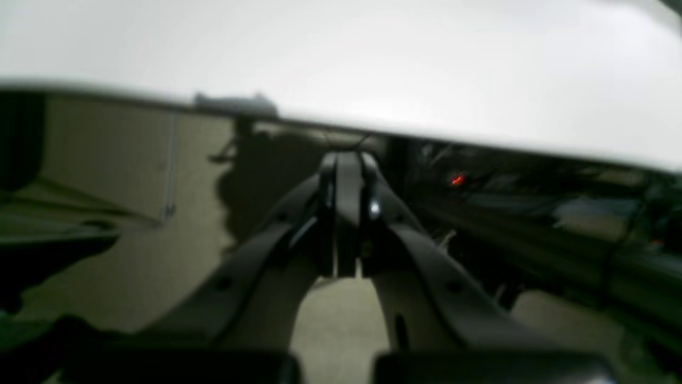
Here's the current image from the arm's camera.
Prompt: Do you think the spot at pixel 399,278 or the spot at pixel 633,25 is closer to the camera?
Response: the spot at pixel 399,278

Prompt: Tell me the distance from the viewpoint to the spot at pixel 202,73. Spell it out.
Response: sixteen centimetres

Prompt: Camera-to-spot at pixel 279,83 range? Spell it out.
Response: sixteen centimetres

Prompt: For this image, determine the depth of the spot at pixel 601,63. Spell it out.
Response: sixteen centimetres

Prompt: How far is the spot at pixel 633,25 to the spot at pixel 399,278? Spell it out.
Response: twenty centimetres

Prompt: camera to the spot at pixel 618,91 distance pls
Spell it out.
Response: sixteen centimetres

